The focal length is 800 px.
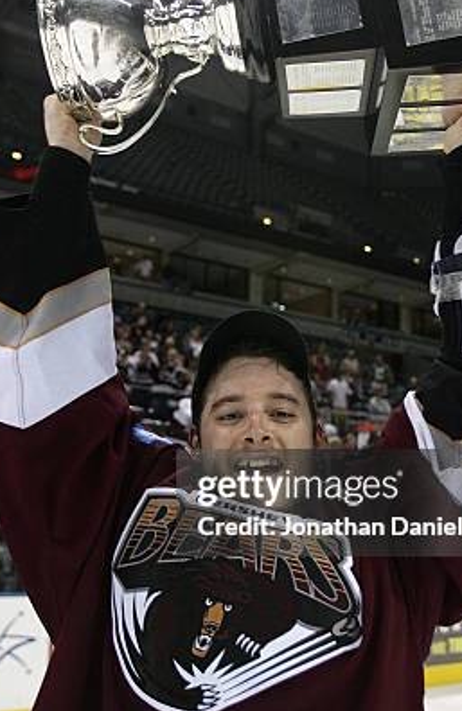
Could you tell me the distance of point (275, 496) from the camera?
99 cm

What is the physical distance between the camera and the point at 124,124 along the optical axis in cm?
119

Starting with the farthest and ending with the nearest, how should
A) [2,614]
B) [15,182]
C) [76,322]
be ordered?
1. [15,182]
2. [2,614]
3. [76,322]

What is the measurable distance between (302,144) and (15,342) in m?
19.8

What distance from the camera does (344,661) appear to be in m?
0.92

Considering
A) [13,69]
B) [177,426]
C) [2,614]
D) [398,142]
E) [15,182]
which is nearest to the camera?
[398,142]

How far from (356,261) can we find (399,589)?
1674 cm

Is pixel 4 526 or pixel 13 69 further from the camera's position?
pixel 13 69

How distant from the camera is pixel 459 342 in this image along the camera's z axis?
3.23ft

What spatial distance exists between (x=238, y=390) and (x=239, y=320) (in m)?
0.12

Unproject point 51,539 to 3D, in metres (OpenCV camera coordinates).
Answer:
(-0.22, 0.22, 0.99)

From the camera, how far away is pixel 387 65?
97 centimetres

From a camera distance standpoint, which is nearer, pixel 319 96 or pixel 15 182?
pixel 319 96

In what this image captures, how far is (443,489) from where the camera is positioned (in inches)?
38.4

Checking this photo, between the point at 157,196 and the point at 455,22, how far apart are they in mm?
14171

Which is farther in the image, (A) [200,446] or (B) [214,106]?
(B) [214,106]

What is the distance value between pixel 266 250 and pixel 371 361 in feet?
10.7

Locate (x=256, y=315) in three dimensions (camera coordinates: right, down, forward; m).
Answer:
(0.04, -0.06, 1.16)

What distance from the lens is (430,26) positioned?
3.18ft

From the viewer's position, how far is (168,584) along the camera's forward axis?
37.7 inches

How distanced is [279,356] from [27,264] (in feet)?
1.25

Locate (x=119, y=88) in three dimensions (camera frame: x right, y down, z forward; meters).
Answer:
(-0.15, -0.36, 1.08)

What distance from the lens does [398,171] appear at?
66.8 ft
